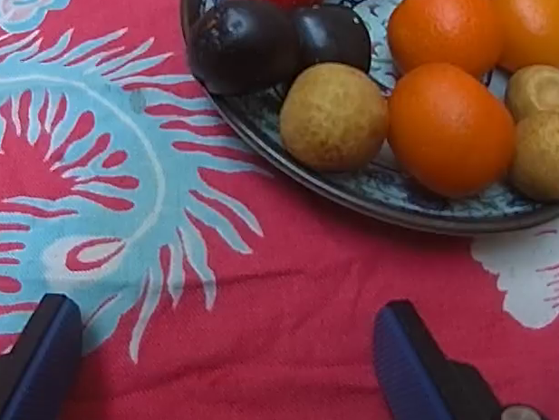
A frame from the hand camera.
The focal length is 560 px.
Judging by the image, which way, down or up, should the dull yellow fruit @ 335,111 go to reach the blue-patterned plate @ 380,188?
A. up B. down
B
The blue-patterned plate @ 380,188 stays put; if you carried the tan fruit @ 536,90 there, would you move it right or left across the image?
A. right B. left
B
Going by the picture alone, is the blue-patterned plate @ 380,188 up or down from the tan fruit @ 536,90? Choose one.
A. up B. down
B
Compared with 4.4 cm, is the dull yellow fruit @ 335,111 narrower?
A. No B. Yes
B
In the photo, does the dull yellow fruit @ 335,111 lie right or left of the tan fruit @ 536,90?
A. left B. right
A
